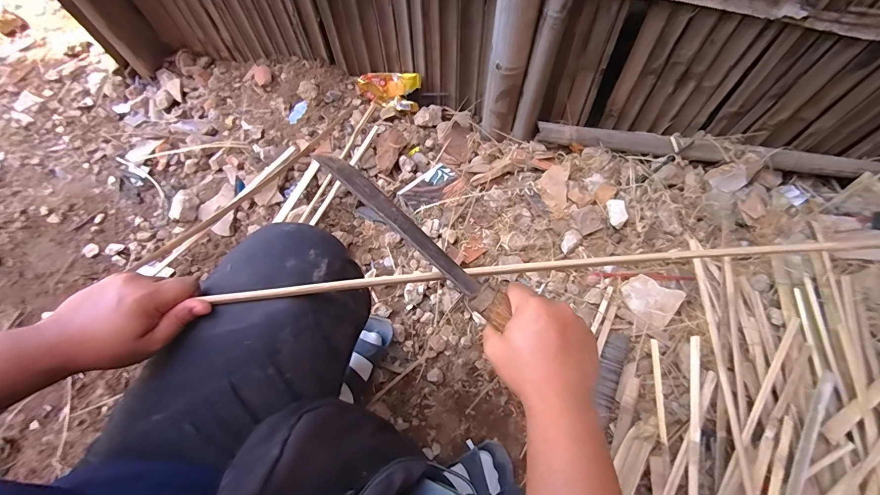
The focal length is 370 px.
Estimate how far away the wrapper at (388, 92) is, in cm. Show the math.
Endpoints: (355, 84), (421, 84)
True span ≈ 16.1 cm
Span in pixels = 421 − 355 = 66 px
Distance = focal length × true span ÷ span in pixels = 370 × 16.1 ÷ 66 = 90.3 cm
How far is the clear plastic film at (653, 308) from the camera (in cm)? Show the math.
Endpoints: (620, 287), (677, 310)
True span ≈ 12.7 cm
Span in pixels = √((677 − 620)² + (310 − 287)²) = 61 px
Distance = focal length × true span ÷ span in pixels = 370 × 12.7 ÷ 61 = 77.0 cm
